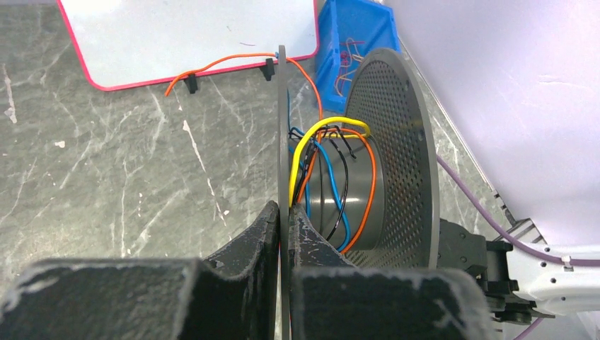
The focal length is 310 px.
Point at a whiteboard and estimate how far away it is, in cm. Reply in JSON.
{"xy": [144, 40], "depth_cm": 48.2}
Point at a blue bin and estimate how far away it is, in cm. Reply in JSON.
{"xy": [356, 20], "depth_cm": 67.8}
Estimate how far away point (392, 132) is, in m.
0.174
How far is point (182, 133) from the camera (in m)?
0.513
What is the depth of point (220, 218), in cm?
48.1
